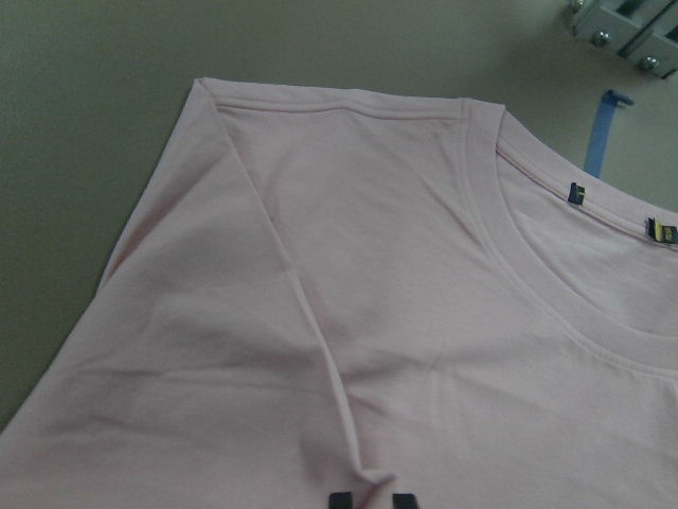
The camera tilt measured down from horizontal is 66°.
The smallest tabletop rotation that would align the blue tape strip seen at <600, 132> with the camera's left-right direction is 59°.
